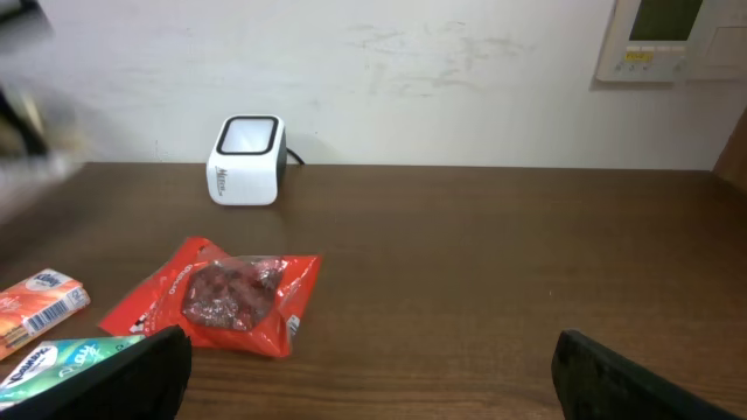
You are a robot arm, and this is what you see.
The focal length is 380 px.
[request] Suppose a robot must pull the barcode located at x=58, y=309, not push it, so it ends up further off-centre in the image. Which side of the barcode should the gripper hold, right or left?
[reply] left
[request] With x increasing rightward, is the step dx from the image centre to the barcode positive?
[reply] no
